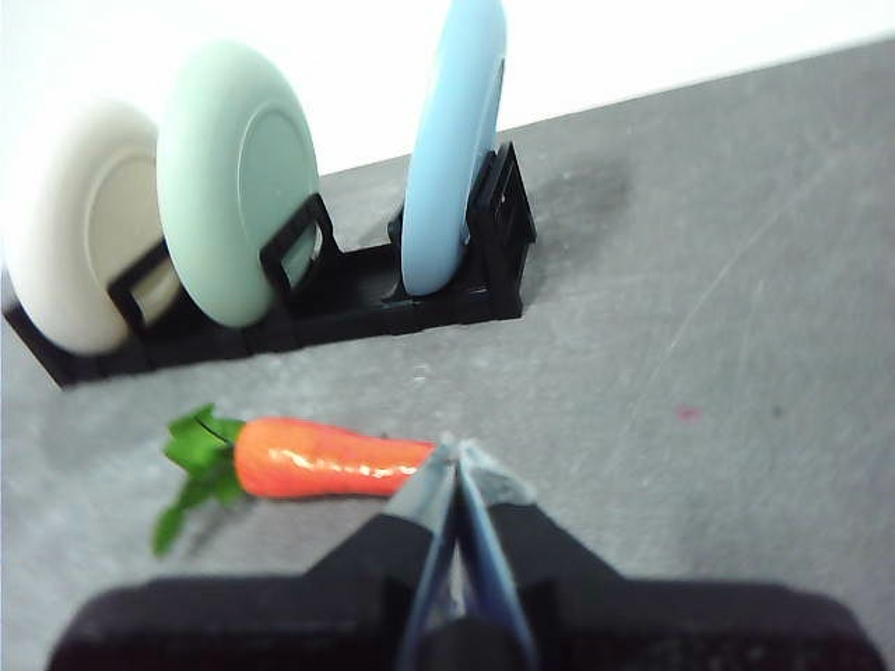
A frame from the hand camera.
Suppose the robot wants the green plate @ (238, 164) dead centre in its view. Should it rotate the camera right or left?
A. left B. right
A.
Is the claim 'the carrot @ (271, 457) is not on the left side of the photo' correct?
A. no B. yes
A.
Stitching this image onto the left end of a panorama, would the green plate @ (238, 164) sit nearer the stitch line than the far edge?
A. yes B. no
B.
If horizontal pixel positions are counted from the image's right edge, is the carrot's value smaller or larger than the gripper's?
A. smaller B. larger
B.
